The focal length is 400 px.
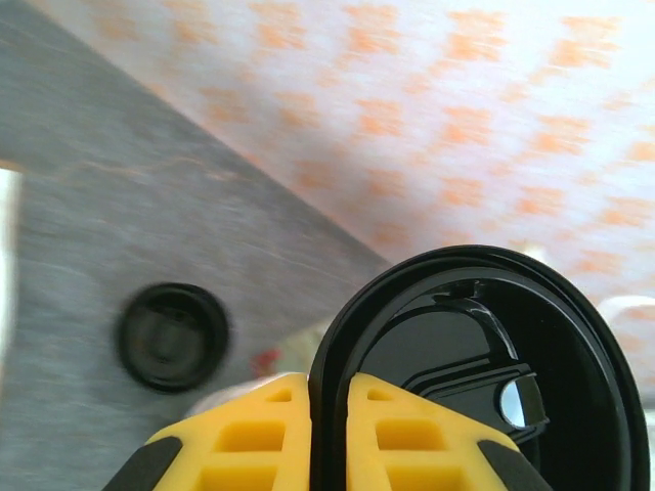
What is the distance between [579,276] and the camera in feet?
1.861

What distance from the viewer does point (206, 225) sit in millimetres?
447

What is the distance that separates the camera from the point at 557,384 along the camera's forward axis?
11.4cm

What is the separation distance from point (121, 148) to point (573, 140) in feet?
1.561

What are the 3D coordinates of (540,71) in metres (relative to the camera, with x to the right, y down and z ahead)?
(0.206, -0.166, 0.377)

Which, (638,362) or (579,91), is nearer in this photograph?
(579,91)

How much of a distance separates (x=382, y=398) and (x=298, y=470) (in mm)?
28

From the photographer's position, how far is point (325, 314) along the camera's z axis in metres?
0.502

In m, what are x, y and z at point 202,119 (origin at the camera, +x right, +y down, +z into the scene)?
(-0.150, -0.158, 0.499)

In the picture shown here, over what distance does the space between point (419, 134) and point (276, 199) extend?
19.5cm

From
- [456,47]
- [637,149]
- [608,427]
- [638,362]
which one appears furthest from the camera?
[638,362]

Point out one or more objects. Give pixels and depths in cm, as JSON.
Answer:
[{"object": "round black lid", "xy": [480, 373], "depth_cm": 11.4}]

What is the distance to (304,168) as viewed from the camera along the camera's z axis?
528mm

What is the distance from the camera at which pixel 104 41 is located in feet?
1.486

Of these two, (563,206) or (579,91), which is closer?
(579,91)

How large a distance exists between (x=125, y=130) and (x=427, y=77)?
0.323 m

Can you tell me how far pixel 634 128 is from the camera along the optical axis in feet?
1.304

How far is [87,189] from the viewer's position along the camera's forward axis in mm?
382
